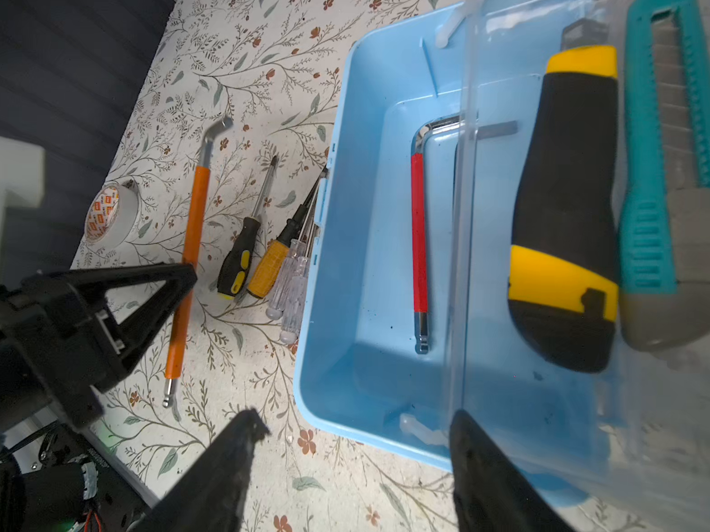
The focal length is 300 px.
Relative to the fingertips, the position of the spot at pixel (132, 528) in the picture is lower.
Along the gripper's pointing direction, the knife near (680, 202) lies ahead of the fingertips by 0.049 m.
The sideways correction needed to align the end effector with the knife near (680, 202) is 0.127 m to the right.
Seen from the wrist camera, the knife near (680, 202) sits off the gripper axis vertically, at 0.052 m up.
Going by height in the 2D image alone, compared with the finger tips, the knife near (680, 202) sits higher.
